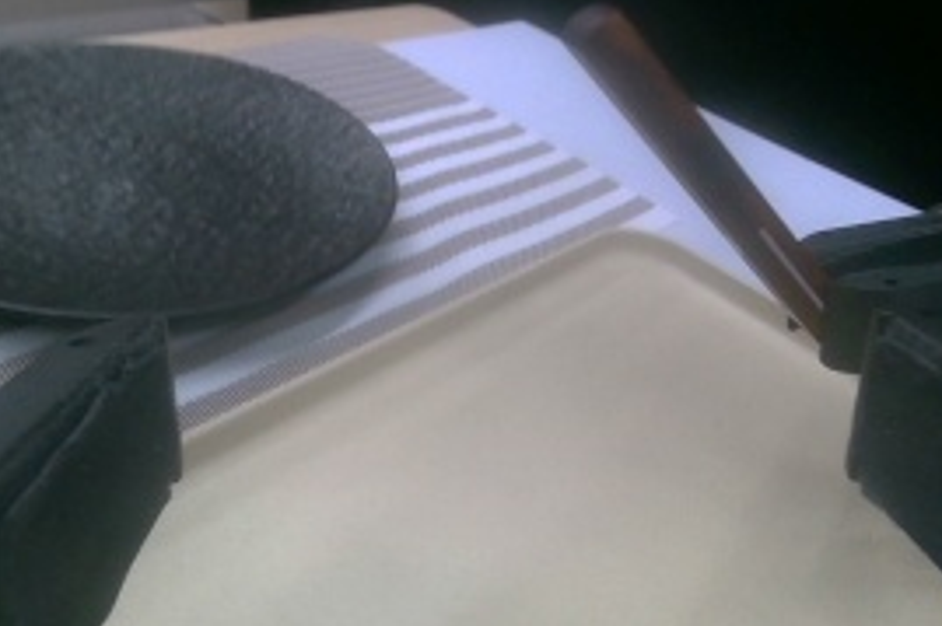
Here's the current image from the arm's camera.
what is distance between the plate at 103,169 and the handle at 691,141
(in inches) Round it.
Approximately 10 in.
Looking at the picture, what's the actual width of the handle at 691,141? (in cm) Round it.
1 cm or so.
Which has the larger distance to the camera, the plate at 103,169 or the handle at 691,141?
The more distant is the plate.
